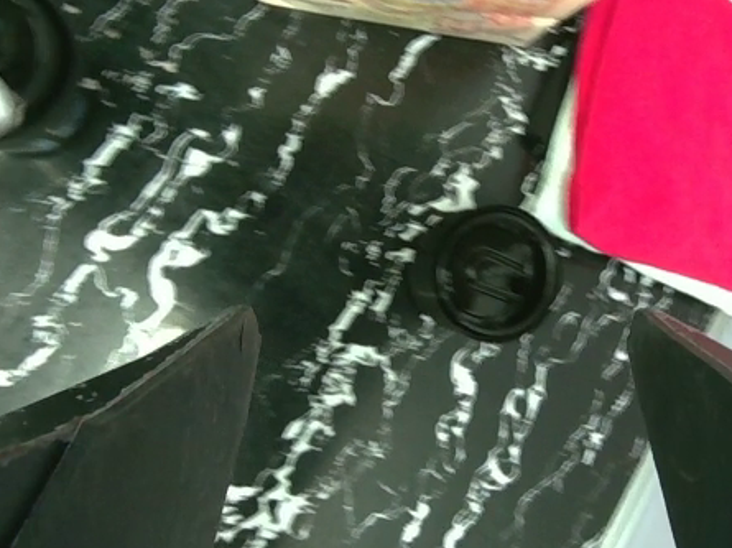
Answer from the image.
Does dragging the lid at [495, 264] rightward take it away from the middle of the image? Yes
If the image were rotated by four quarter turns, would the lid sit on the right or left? Right
